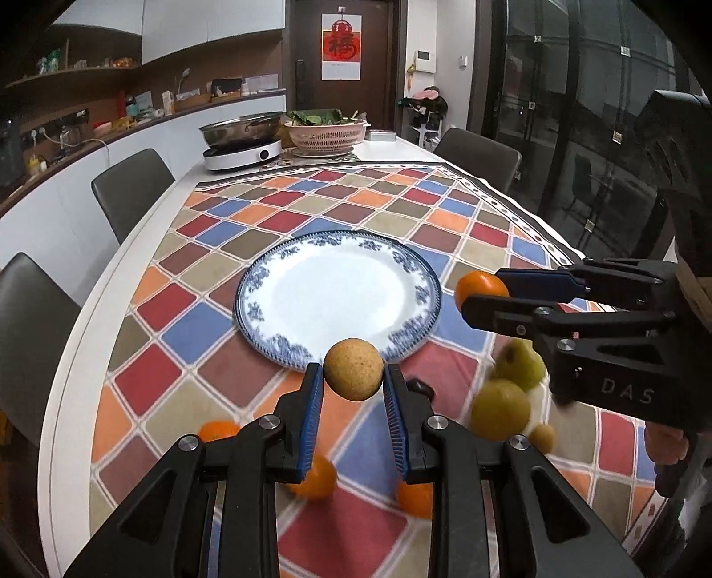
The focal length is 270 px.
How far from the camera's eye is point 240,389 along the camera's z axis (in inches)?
8.23

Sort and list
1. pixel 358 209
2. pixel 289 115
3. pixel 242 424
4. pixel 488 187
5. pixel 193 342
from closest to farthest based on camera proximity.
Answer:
1. pixel 242 424
2. pixel 193 342
3. pixel 358 209
4. pixel 488 187
5. pixel 289 115

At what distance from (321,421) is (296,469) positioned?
13.6 cm

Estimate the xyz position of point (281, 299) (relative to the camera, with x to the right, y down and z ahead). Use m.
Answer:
(-0.074, -0.003, 0.280)

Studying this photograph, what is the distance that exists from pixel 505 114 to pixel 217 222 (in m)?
1.900

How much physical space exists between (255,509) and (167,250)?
447mm

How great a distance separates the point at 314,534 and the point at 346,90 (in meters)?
2.555

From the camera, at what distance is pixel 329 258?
1.094 feet

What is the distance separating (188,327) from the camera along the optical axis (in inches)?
10.07

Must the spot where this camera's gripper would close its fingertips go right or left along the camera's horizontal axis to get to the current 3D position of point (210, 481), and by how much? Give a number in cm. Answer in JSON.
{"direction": "left", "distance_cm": 4.2}

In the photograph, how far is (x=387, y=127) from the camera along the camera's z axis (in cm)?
206.5

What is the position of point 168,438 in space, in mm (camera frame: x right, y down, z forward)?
(-152, 112, 167)

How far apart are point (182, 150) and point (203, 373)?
1913 mm

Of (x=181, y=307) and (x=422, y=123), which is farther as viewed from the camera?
(x=422, y=123)

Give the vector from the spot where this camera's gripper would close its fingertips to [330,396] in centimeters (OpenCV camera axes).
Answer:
(-1.7, 4.0, 7.8)

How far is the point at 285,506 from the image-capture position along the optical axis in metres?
0.143

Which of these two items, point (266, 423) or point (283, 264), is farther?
point (283, 264)

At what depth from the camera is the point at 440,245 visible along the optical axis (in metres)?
0.372

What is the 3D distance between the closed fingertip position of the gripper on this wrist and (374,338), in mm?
116

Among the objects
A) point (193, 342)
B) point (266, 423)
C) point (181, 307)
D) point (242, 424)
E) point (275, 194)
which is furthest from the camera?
point (275, 194)

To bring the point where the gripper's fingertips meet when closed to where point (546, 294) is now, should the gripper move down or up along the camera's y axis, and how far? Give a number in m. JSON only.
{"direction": "up", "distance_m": 0.039}

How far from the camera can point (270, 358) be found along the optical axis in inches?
8.57

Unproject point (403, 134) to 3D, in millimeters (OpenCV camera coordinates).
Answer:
(438, -1440, 2004)

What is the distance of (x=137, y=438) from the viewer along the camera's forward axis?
0.160 metres

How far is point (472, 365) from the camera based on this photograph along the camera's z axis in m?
0.228

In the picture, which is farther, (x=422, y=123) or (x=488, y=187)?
(x=422, y=123)

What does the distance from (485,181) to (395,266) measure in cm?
51.5
